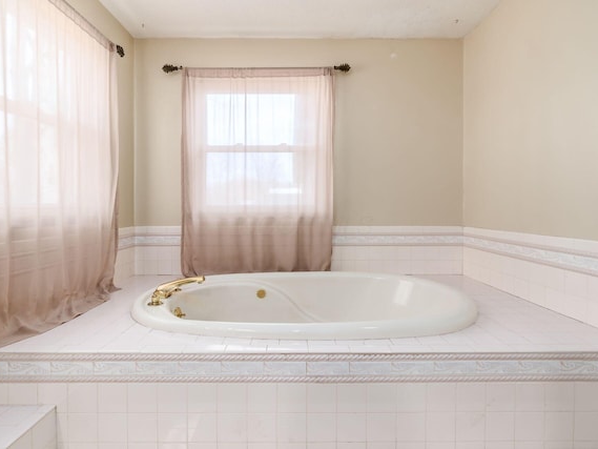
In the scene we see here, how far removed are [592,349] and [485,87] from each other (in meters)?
1.82

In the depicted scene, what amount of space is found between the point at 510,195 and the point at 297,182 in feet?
4.56

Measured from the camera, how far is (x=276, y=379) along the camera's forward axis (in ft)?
4.17

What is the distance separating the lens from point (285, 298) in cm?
232

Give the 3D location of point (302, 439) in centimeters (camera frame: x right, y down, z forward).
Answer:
(1, 75, 126)

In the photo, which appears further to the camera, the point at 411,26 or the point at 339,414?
the point at 411,26

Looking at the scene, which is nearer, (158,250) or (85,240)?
(85,240)

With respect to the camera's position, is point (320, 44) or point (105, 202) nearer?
point (105, 202)

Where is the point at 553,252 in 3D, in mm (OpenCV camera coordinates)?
(1304, 145, 1812)

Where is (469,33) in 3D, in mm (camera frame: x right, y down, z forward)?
(1260, -1415, 2626)

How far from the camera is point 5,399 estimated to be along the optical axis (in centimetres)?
128

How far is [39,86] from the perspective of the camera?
5.31 ft

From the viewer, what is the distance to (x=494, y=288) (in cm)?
231

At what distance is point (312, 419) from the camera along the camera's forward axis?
1.27 m

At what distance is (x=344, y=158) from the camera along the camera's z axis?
8.96 feet

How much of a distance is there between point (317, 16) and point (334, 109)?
2.03ft

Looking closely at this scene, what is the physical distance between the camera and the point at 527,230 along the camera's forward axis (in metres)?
2.02

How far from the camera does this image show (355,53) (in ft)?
8.86

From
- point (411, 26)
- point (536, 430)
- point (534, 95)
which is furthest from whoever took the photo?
point (411, 26)

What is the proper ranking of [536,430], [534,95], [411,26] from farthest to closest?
[411,26], [534,95], [536,430]

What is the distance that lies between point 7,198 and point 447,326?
1818mm

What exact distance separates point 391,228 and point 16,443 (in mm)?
2372

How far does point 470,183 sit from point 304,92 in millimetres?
1409
